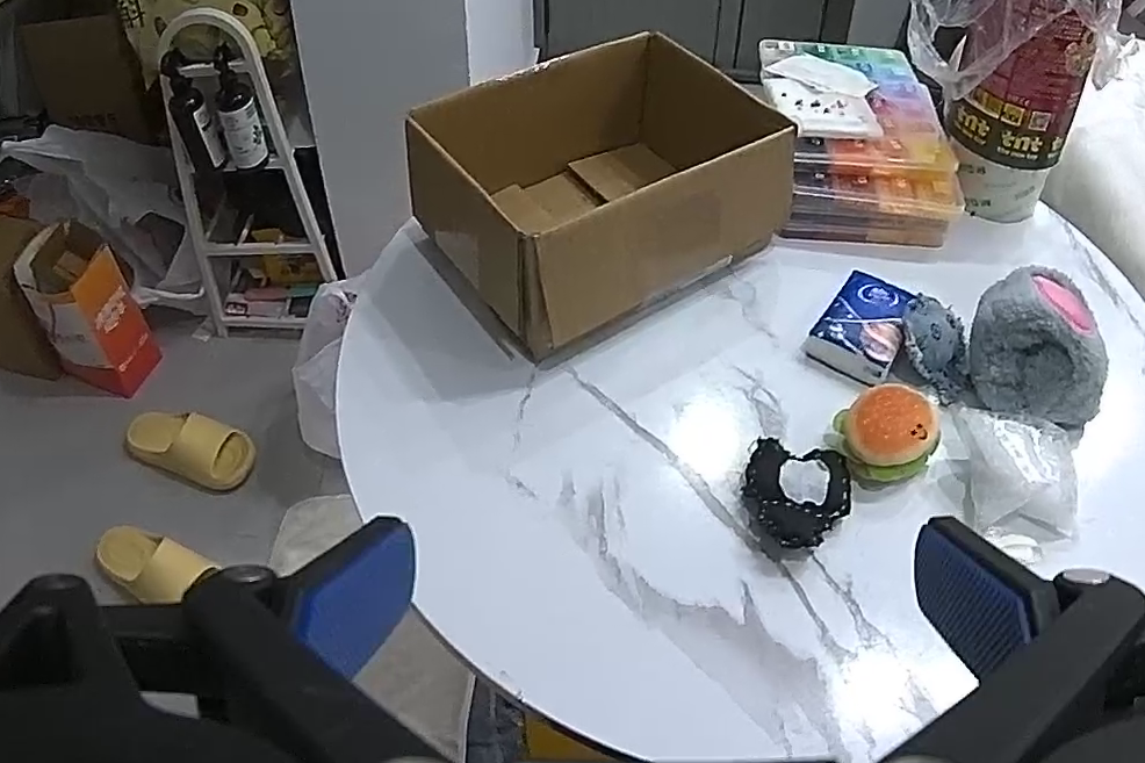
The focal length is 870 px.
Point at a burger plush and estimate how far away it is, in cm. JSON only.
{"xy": [886, 430], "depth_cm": 45.2}
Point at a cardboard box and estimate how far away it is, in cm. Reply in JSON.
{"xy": [583, 184], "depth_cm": 63.0}
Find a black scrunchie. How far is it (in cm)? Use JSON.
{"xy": [796, 524], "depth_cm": 42.6}
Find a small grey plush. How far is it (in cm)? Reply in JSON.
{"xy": [1035, 351], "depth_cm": 47.8}
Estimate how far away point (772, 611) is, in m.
0.406
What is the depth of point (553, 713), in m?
0.360
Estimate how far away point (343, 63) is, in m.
1.118
